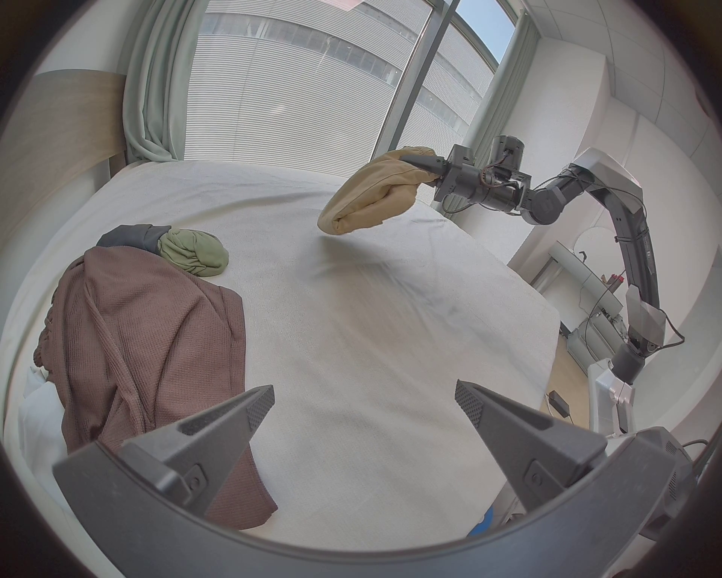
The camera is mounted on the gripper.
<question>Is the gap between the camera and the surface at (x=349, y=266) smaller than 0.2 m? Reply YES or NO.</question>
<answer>NO.</answer>
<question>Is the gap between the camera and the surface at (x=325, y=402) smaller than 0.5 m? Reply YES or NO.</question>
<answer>YES.</answer>
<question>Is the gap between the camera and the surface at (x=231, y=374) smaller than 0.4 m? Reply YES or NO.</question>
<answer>YES.</answer>
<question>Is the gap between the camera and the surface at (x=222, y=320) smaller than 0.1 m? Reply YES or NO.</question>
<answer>NO.</answer>
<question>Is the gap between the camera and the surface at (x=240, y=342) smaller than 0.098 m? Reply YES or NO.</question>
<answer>NO.</answer>
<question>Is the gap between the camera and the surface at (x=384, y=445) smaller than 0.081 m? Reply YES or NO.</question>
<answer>NO.</answer>
